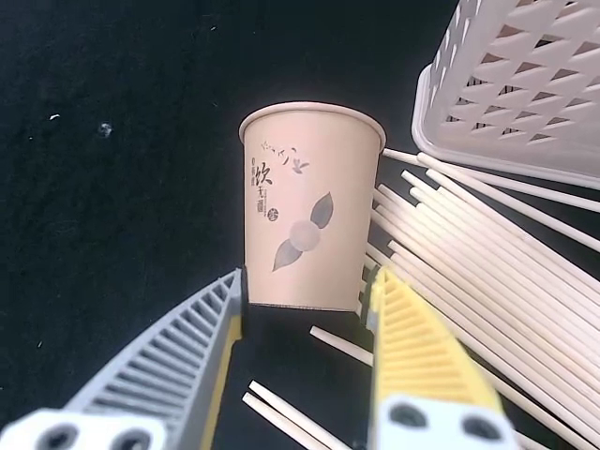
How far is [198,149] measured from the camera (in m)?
0.261

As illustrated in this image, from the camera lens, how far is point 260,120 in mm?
198

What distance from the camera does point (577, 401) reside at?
20.8 cm

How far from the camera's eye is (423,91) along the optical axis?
26.5cm

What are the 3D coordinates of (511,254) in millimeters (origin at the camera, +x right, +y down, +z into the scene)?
(121, 20, 233)

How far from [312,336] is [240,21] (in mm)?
221

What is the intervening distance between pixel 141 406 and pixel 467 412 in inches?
2.33

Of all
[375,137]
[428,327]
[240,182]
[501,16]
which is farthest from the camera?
[240,182]

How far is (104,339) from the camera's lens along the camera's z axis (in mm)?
219

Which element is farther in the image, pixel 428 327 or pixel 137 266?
pixel 137 266

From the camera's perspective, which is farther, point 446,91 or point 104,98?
point 104,98

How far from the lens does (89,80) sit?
0.278 m

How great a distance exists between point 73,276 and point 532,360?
24.2cm

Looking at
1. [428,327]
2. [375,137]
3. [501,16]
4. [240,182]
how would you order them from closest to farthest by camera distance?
[428,327]
[501,16]
[375,137]
[240,182]

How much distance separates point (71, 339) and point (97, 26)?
21.0cm

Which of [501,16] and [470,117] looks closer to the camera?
[501,16]

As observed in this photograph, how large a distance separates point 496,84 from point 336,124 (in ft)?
0.257

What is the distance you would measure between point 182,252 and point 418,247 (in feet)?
0.430

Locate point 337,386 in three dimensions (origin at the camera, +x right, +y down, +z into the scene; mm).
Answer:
(24, 83, 211)

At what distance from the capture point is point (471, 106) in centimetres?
21.5

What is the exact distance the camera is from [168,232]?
0.241 m

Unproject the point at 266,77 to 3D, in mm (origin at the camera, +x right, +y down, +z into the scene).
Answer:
(-15, -93, 282)

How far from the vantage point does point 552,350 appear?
8.56 inches
